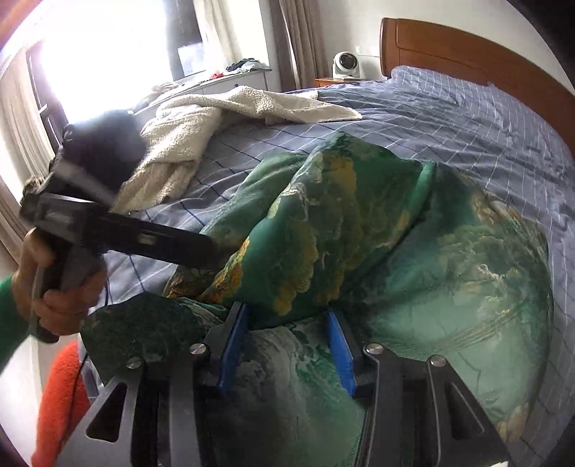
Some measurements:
[request] Pixel column 387, row 92 vs pixel column 355, row 243: is the first one nearer the camera?
1. No 2. Yes
[reply] 1. No
[request] i need the depth for pixel column 408, row 314
1. 240 mm 2. 115 mm
[reply] 2. 115 mm
[request] What's the depth of pixel column 410, row 241 in this frame?
1. 222 mm 2. 138 mm
[reply] 2. 138 mm
[request] what depth is pixel column 179, row 181 at
1. 136 mm 2. 291 mm
[reply] 2. 291 mm
[request] Between pixel column 387, row 92 and pixel column 408, row 314, how far is it?
1. 883 mm 2. 458 mm
[reply] 1. 883 mm
[request] Let me know the depth of pixel column 208, row 125.
1. 772 mm 2. 534 mm 3. 369 mm
[reply] 3. 369 mm
[request] Please tell me the depth of pixel column 299, row 123 as seen from the camera.
1. 3152 mm 2. 360 mm 3. 742 mm 4. 1529 mm
[reply] 2. 360 mm
[request] Find the real distance, not the image one, between pixel column 355, row 243 and pixel column 299, row 123.
1. 111 mm 2. 326 mm 3. 228 mm 4. 159 mm
[reply] 2. 326 mm
